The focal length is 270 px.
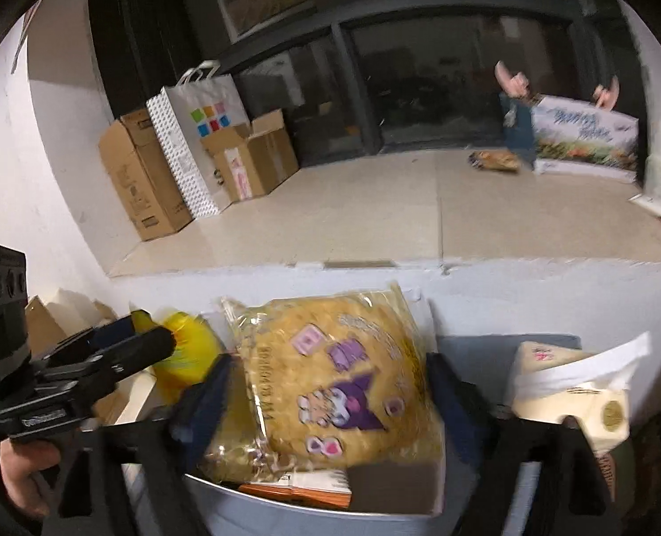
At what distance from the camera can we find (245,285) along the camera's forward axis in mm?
404

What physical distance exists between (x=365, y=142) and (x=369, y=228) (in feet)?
1.597

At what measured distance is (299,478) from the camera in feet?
0.466

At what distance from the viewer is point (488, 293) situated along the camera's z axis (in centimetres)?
27.2

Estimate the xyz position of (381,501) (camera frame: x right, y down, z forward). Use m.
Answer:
(0.049, 0.219, 0.183)

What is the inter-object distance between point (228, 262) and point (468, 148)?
2.125 feet

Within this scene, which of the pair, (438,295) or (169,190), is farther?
(169,190)

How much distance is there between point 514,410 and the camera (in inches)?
6.54

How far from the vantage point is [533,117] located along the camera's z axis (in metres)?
0.345

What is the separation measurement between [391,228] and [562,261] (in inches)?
8.82

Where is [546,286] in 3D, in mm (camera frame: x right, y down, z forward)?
(242, 16, 235)

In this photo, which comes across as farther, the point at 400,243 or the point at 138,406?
the point at 138,406

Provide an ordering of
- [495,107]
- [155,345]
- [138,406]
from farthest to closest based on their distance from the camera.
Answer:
[138,406] → [495,107] → [155,345]

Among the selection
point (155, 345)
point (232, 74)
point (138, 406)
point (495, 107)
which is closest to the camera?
point (155, 345)

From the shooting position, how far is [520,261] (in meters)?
0.236

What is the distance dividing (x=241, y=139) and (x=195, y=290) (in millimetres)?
381

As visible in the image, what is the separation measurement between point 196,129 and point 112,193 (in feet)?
1.223

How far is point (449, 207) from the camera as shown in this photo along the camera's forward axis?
366 mm

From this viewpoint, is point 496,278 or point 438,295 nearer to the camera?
point 496,278

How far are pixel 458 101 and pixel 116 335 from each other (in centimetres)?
83.8

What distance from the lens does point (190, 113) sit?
22.80 inches

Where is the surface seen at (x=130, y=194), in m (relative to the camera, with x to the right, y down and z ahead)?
(-0.609, -0.235, 0.648)

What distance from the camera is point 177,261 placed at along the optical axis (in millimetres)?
503
